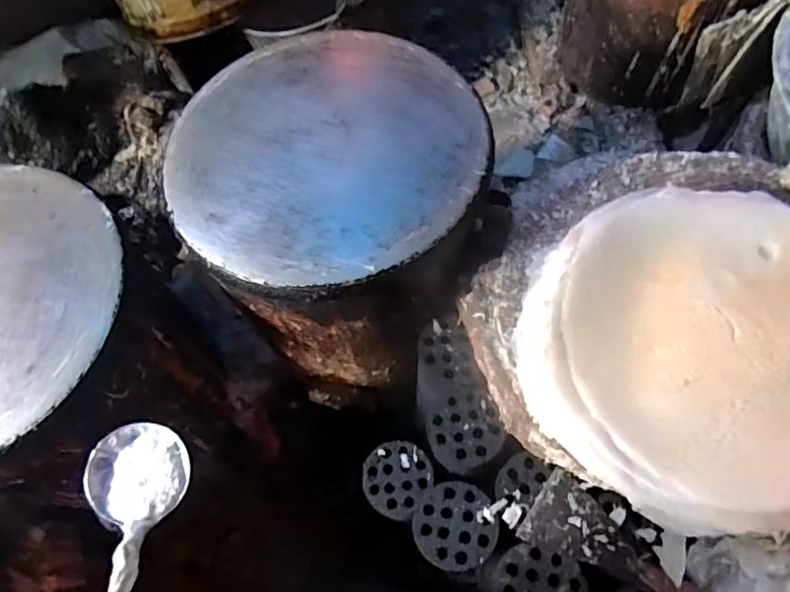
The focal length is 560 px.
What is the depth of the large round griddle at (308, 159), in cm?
65.6
